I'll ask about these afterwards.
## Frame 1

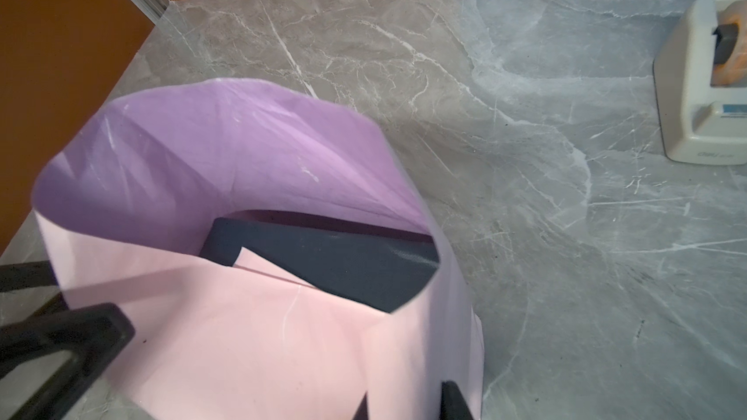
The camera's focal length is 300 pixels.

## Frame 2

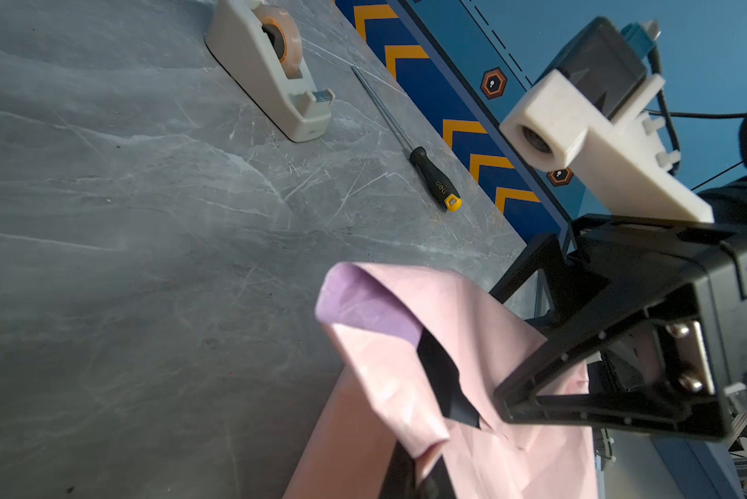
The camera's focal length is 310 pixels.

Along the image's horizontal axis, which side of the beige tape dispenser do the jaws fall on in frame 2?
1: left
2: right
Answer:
2
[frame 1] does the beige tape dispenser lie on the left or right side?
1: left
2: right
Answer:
2
